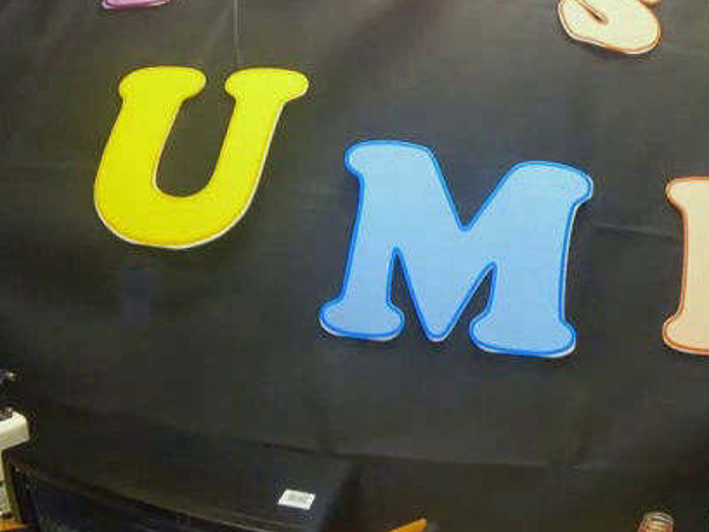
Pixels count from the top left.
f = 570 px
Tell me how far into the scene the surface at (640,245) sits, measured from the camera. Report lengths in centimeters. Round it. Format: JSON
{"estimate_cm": 68}

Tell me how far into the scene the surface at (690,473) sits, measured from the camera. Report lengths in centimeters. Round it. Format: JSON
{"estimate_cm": 63}

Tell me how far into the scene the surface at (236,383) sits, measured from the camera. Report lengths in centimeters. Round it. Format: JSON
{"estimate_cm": 72}

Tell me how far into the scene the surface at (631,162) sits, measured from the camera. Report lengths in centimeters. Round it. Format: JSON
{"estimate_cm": 70}

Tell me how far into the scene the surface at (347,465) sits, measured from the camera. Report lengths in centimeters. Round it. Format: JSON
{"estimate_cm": 58}

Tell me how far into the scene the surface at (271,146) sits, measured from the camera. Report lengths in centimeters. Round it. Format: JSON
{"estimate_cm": 75}

